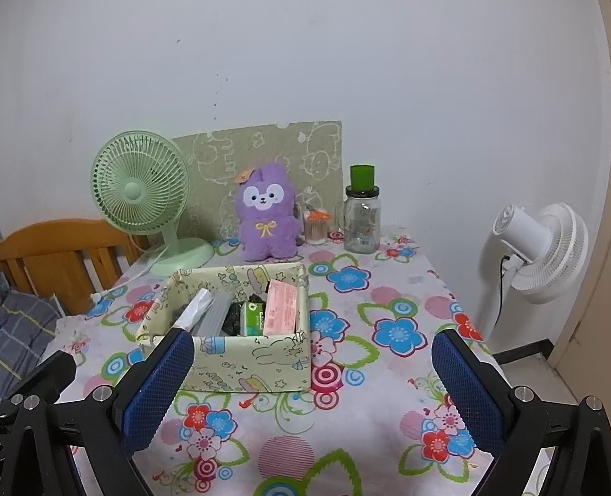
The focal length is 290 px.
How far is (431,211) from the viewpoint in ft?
2.431

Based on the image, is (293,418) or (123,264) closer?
(293,418)

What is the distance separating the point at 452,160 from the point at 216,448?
0.793 metres

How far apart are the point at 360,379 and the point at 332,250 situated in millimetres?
363

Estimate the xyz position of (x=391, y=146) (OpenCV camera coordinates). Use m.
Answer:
(0.213, -0.254, 0.671)

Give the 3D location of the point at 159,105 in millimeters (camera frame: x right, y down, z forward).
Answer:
(-375, -364, 610)

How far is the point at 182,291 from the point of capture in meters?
0.410

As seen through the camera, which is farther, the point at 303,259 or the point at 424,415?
the point at 303,259

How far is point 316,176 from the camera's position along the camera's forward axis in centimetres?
70.5

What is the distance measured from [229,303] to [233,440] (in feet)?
0.569

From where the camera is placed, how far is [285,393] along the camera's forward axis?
0.323 m

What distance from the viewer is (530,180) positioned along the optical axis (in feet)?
2.272

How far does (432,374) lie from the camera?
0.321 m

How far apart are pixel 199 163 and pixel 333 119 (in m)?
0.350

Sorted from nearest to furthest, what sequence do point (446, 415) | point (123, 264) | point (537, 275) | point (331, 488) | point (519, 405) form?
point (519, 405)
point (331, 488)
point (446, 415)
point (537, 275)
point (123, 264)

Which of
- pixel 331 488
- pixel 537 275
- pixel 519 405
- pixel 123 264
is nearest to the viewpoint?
pixel 519 405

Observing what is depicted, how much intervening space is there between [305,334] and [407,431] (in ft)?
0.518

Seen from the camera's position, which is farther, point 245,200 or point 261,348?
point 245,200

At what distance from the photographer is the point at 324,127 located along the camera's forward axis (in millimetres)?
654

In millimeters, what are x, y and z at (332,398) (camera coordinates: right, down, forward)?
(31, 178, 311)

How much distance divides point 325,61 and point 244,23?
0.221 metres

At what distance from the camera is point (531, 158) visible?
0.665 m

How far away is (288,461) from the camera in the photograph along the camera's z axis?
23.7cm
